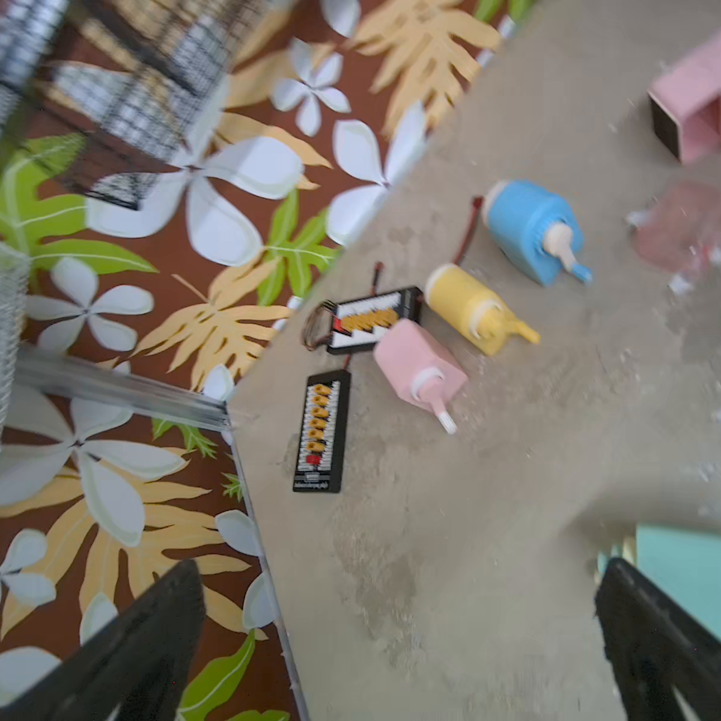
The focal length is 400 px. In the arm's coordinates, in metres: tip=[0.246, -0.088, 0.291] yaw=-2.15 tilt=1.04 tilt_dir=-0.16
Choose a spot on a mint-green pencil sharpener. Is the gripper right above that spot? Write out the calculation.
Mint-green pencil sharpener: pixel (706, 587)
Spot straight below the gripper: (619, 563)
Offset right in the picture: about 0.054 m
Offset up in the picture: about -0.009 m
Picture right, in the arm's axes = (cos(yaw), sin(yaw)) = (cos(-2.15), sin(-2.15)) = (-0.547, -0.837)
Picture up, in the arm's axes = (-sin(yaw), cos(yaw)) = (0.837, -0.547)
Move = offset right * picture right + offset up * picture up = 0.054 * (-0.547, -0.837) + (-0.009) * (0.837, -0.547) = (-0.037, -0.040) m
New position = tip + move = (0.246, -0.088) + (-0.037, -0.040) = (0.209, -0.128) m
Distance to move = sqrt((-0.037)^2 + (-0.040)^2) = 0.054 m
Lined up (within 0.02 m)? 0.054 >= 0.02, so no
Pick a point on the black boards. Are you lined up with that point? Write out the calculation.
Black boards: pixel (324, 431)
Spot straight below the gripper: (619, 563)
Offset right in the picture: about -0.307 m
Offset up in the picture: about 0.139 m
Picture right, in the arm's axes = (cos(yaw), sin(yaw)) = (cos(-2.15), sin(-2.15)) = (-0.547, -0.837)
Picture up, in the arm's axes = (-sin(yaw), cos(yaw)) = (0.837, -0.547)
Move = offset right * picture right + offset up * picture up = -0.307 * (-0.547, -0.837) + 0.139 * (0.837, -0.547) = (0.284, 0.181) m
New position = tip + move = (0.246, -0.088) + (0.284, 0.181) = (0.530, 0.093) m
Distance to move = sqrt(0.284^2 + 0.181^2) = 0.337 m
Lined up (within 0.02 m)? 0.337 >= 0.02, so no
